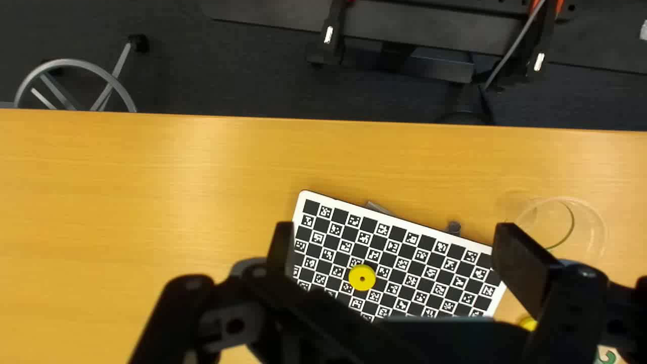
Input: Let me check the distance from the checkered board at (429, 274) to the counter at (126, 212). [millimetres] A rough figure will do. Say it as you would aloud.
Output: Four hundred forty-eight millimetres
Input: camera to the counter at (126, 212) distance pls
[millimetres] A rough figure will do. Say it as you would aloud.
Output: Five hundred fifty-three millimetres
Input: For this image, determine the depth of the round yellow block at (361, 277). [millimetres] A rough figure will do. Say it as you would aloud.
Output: Five hundred eleven millimetres
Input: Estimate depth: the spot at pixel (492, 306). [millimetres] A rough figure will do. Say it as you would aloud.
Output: Five hundred ten millimetres
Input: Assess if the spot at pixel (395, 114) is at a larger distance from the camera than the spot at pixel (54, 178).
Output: Yes
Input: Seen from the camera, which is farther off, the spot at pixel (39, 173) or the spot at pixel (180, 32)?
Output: The spot at pixel (180, 32)
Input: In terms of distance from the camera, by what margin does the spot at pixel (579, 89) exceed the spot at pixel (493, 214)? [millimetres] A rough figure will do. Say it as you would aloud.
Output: Eight hundred seventy-two millimetres
